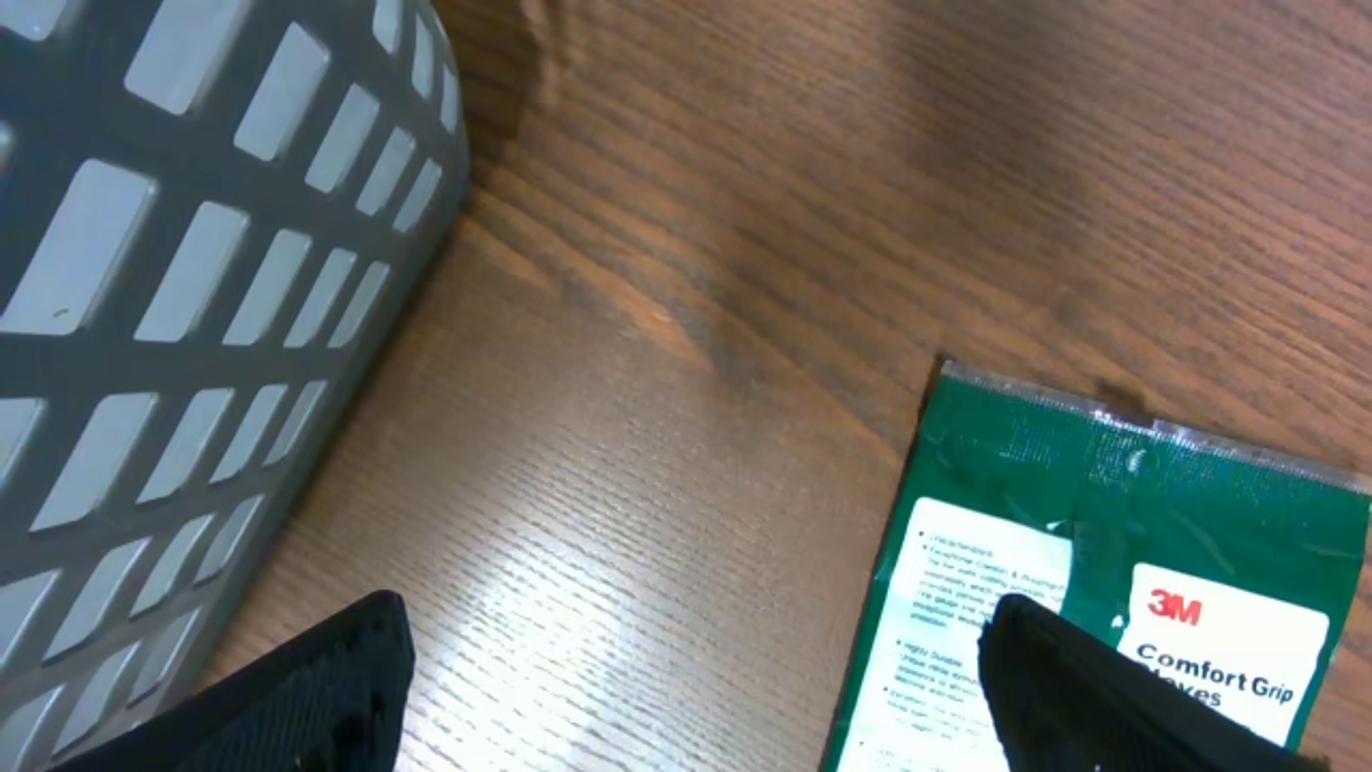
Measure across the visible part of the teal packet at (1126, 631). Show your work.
Actual size ≈ 13.5 cm
Opposite edges: (878, 563), (1318, 684)
Size in the image = sqrt((1318 - 878)^2 + (684 - 563)^2) = 456 px
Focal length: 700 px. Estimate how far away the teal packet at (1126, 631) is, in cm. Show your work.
Depth = focal length * actual size / size in the image = 700 * 13.5 / 456 = 20.7 cm
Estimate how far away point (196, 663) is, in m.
0.22
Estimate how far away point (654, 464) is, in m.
0.23
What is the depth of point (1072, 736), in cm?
7.5
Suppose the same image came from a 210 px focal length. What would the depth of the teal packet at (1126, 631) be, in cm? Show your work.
Depth = focal length * actual size / size in the image = 210 * 13.5 / 456 = 6.2 cm
